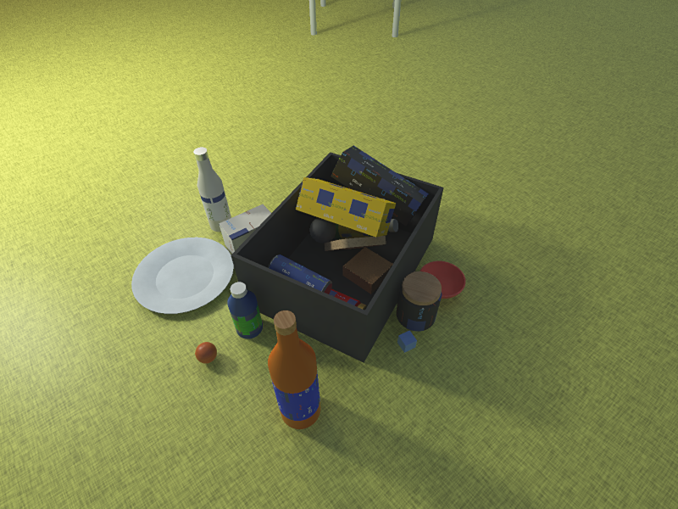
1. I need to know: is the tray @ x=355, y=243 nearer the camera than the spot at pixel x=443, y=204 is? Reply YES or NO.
YES
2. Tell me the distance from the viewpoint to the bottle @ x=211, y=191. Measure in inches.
41.0 inches
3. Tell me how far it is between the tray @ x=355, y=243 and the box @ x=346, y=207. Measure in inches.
3.1 inches
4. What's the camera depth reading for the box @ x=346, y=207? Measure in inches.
36.0 inches
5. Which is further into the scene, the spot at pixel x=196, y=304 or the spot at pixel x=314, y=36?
the spot at pixel x=314, y=36
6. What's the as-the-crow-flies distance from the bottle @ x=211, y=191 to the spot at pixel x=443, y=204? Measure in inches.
24.6 inches
